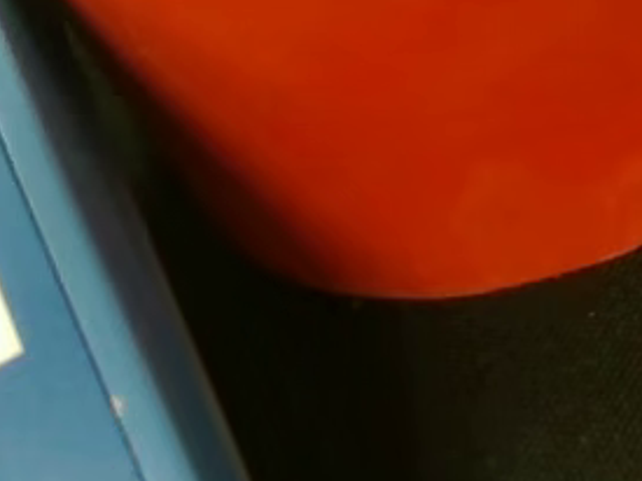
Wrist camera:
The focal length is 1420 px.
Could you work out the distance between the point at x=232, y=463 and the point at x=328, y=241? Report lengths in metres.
0.034 metres

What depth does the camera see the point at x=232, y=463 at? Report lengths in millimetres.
127 millimetres

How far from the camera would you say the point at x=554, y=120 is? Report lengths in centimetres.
13.6 centimetres

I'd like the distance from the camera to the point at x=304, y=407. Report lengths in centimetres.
15.4 centimetres

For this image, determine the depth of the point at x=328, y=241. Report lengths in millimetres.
154 millimetres

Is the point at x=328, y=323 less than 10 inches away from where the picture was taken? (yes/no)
yes

